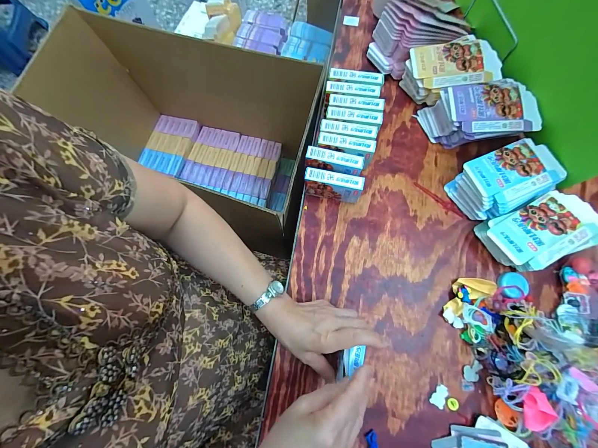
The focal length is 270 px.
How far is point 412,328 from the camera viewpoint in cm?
42.5

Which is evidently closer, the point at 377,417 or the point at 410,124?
the point at 377,417

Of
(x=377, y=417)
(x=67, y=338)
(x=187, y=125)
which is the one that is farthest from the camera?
(x=187, y=125)

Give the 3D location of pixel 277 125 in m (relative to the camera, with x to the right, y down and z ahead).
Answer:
(-0.062, -0.289, 0.789)

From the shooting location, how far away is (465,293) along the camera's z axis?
0.43 meters

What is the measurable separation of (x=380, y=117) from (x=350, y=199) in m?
0.14

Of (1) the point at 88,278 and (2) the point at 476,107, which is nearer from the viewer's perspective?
(1) the point at 88,278

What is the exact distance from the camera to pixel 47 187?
0.587 ft

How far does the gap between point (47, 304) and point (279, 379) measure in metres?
0.33

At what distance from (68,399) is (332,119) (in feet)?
1.45

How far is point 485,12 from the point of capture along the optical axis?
0.53 meters

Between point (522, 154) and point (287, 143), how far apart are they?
0.61m

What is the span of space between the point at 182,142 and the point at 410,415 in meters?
0.94

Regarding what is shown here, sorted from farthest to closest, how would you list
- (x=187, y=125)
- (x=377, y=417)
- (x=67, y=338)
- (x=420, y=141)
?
(x=187, y=125), (x=420, y=141), (x=377, y=417), (x=67, y=338)

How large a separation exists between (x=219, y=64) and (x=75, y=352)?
614mm

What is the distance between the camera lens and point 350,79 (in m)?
0.46

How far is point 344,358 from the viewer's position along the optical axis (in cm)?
32.8

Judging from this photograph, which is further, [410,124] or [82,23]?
[82,23]

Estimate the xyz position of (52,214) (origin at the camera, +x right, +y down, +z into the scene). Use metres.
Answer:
(-0.161, -0.006, 0.176)

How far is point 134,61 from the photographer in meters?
0.69

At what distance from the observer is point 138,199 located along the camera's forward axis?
1.006ft

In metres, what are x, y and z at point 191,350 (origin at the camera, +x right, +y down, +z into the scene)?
(-0.131, 0.155, 0.329)

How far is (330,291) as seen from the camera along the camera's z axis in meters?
0.44
